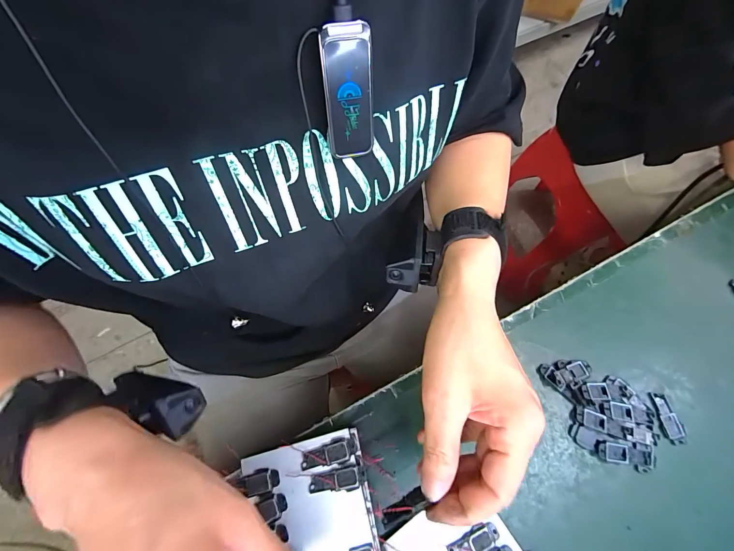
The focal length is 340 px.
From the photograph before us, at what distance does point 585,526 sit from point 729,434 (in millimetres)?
143

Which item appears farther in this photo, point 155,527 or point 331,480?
point 331,480

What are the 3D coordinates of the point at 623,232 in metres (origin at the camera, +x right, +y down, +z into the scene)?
(0.471, -0.080, 0.621)

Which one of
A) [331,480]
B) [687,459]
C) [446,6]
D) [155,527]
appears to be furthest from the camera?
[687,459]

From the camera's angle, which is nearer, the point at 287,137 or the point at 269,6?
the point at 269,6

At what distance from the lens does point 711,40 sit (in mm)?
343

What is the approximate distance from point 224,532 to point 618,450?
0.287m

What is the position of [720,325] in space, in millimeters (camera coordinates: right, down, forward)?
(328, 46, 313)

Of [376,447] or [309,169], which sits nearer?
[309,169]

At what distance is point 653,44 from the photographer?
0.442 meters

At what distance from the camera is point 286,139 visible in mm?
195

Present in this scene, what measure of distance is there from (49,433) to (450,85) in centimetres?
30.5

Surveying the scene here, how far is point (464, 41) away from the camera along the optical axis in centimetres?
21.0

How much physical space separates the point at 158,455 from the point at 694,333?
17.16 inches

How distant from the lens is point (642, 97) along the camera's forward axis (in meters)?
0.461

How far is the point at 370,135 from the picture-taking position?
200 mm

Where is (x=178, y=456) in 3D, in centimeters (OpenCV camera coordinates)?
(-9.7, 9.3, 17.3)

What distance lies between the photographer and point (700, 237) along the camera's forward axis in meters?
0.336

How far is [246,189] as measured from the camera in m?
0.206

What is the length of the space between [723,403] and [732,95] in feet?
0.957

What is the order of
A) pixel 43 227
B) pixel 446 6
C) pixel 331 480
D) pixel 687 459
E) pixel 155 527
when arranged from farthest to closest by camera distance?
1. pixel 687 459
2. pixel 331 480
3. pixel 446 6
4. pixel 43 227
5. pixel 155 527

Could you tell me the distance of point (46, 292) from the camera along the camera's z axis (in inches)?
8.66
